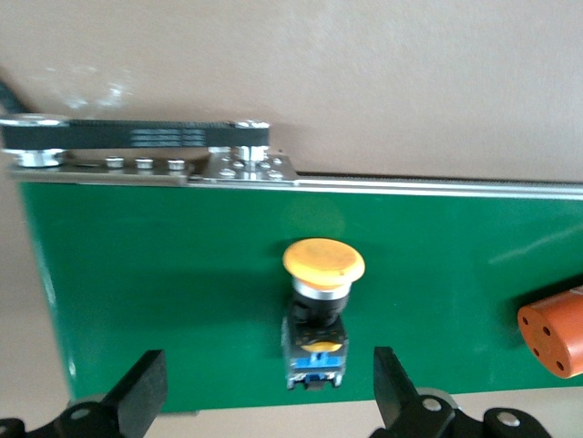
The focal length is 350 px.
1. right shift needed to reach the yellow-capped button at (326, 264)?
yes
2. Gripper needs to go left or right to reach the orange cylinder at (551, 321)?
My answer: right.
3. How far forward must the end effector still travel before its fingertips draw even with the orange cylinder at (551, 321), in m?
0.041m along the approach axis.
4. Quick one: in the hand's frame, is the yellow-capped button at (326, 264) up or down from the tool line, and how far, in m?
It's 0.040m up.
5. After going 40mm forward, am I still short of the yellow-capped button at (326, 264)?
no
